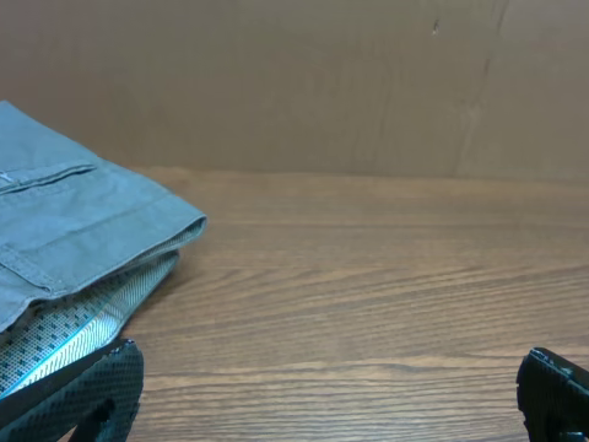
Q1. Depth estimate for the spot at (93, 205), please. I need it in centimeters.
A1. 31.9 cm.

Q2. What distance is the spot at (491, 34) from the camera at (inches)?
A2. 21.3 in.

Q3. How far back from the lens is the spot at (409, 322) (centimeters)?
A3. 35.3 cm.

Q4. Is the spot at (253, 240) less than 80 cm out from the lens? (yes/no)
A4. Yes.

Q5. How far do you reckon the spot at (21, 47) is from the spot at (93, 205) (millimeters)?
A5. 319 mm.

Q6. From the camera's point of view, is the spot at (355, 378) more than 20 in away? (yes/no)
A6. No.

